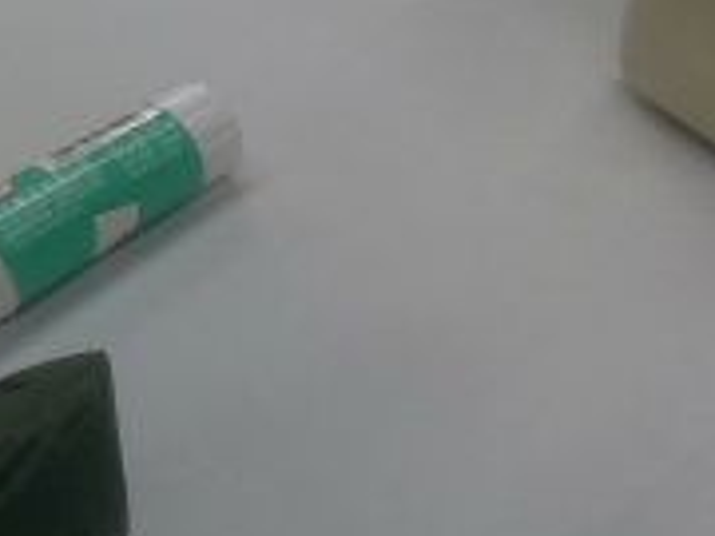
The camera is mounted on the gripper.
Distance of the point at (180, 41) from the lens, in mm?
Around 297 mm.
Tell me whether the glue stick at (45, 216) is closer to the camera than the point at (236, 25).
Yes
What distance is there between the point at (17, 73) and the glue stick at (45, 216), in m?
Straight line: 0.105 m.
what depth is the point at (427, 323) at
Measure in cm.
20.0 cm from the camera.
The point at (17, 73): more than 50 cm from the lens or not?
No
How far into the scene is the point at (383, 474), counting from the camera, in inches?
The depth is 6.7 in.
